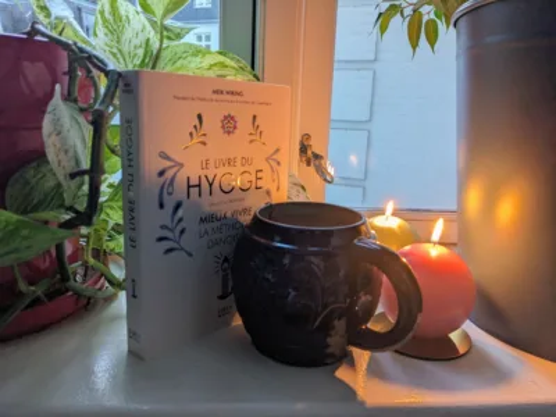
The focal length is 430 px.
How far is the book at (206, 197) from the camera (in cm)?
33.3
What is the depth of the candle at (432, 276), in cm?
33.9
